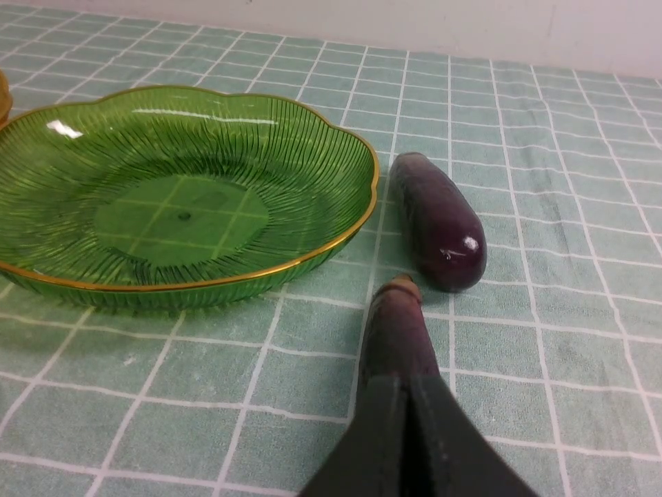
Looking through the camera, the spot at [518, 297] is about 36 cm away.
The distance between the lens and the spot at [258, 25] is 75 cm.
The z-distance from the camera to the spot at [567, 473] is 26 cm.
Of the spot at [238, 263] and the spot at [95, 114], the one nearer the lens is the spot at [238, 263].
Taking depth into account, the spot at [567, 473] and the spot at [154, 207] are 29 cm apart.
